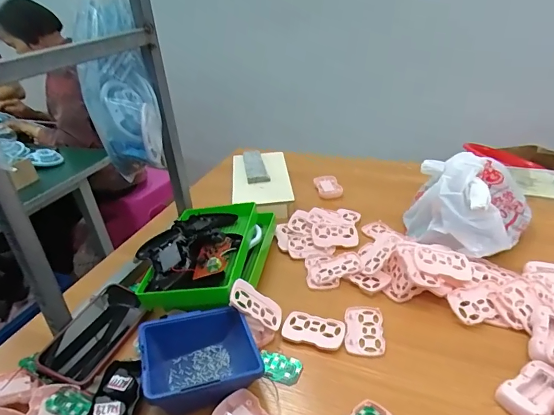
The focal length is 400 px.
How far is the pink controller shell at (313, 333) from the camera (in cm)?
58.0
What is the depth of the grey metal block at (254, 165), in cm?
99.5
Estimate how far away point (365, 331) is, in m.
0.576
